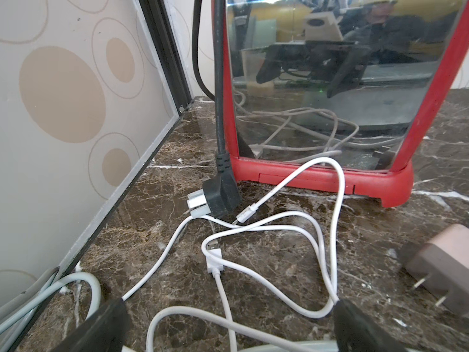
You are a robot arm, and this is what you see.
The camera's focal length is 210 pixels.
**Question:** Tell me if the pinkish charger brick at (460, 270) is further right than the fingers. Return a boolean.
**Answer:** true

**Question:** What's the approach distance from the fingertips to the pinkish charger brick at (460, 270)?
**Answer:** 3.9 centimetres

